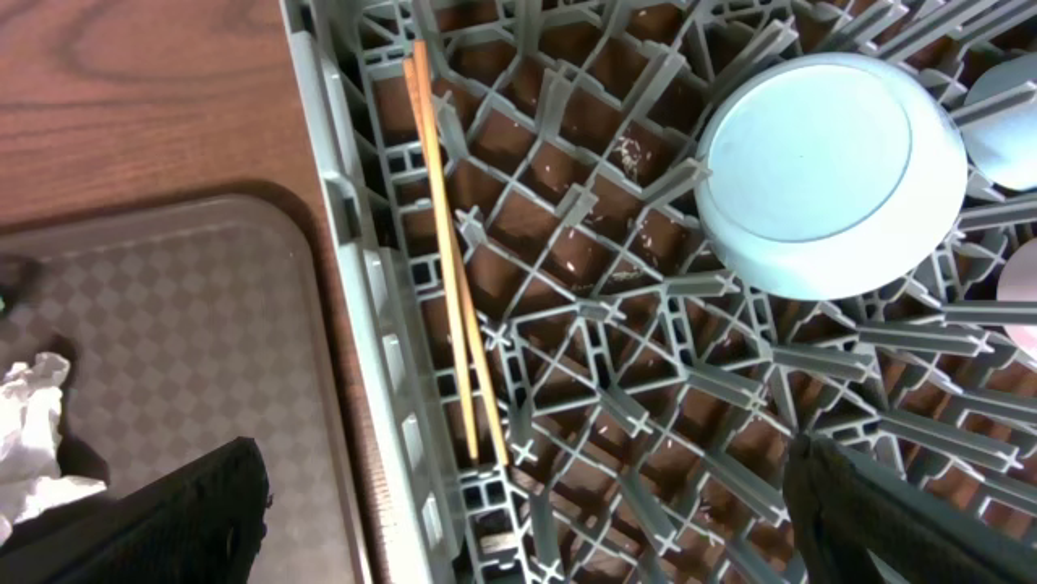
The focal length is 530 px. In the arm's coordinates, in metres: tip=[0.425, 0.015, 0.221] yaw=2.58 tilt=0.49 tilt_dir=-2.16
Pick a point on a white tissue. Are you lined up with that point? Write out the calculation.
White tissue: pixel (38, 489)
Spot straight below the gripper: (510, 372)
Error right in the picture ≈ -0.272 m
Error up in the picture ≈ -0.069 m
Picture right, in the arm's axes = (cos(yaw), sin(yaw)) = (cos(2.58), sin(2.58)) = (-0.846, 0.533)
Picture up, in the arm's axes = (-sin(yaw), cos(yaw)) = (-0.533, -0.846)
Move = error right · picture right + error up · picture up = -0.272 · (-0.846, 0.533) + (-0.069) · (-0.533, -0.846) = (0.267, -0.087) m
Target = tip + move = (0.425, 0.015) + (0.267, -0.087) = (0.692, -0.072) m
Length of the move = √(0.267² + (-0.087)²) = 0.281 m
Lined up (within 0.02 m)? 0.281 ≥ 0.02, so no
